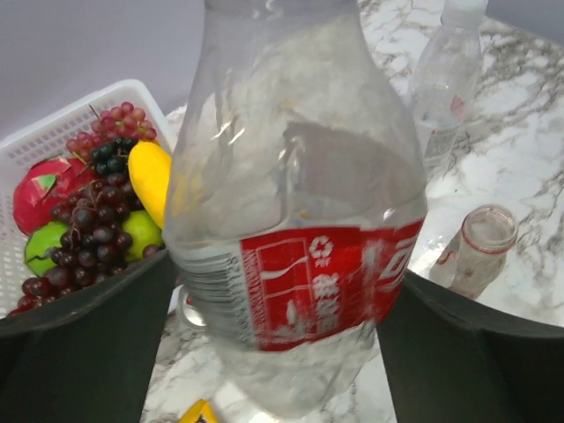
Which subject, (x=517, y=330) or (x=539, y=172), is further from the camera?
(x=539, y=172)

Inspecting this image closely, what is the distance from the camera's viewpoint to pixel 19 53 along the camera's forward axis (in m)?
0.418

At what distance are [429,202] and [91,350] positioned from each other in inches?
17.08

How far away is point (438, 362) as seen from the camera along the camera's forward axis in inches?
3.20

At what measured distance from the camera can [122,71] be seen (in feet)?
1.675

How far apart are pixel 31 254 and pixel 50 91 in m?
0.227

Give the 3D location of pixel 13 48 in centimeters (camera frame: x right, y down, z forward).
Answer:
(-32.5, -20.1, 41.1)

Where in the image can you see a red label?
(315, 286)

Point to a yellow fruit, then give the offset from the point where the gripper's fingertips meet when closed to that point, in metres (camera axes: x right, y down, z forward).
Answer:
(150,176), offset (-0.146, -0.063, 0.242)

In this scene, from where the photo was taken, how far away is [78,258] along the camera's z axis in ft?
1.221

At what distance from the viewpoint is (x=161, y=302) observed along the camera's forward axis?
0.134 meters

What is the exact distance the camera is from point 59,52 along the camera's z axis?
44.4 cm

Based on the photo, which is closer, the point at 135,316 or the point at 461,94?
the point at 135,316

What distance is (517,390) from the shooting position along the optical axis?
5.7 centimetres

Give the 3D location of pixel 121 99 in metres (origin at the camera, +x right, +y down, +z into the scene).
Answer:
(-0.235, -0.168, 0.494)

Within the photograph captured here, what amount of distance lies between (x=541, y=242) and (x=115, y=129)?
0.562m

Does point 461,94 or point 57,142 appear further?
point 57,142

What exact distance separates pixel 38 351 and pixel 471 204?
0.466 meters

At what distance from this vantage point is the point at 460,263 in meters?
0.310
